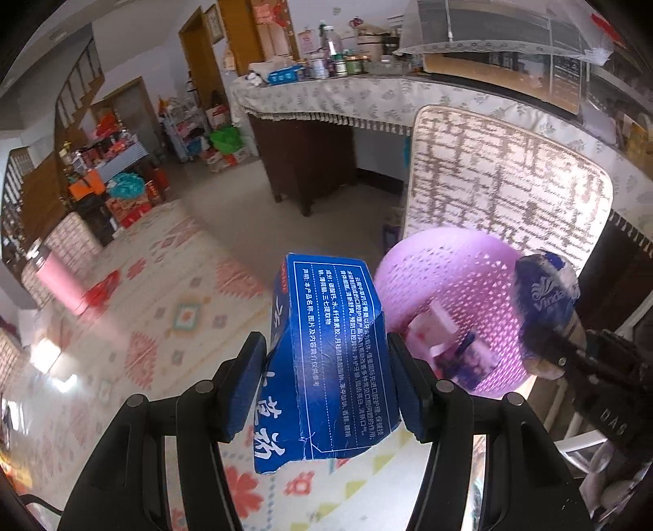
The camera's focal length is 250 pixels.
the cloth-covered counter seen at <359, 97> z-depth = 74.3cm.
blue carton pixel = <330, 359>
distance from the spot at <477, 97> to the lilac perforated bin seen at <453, 310> = 57.7cm.
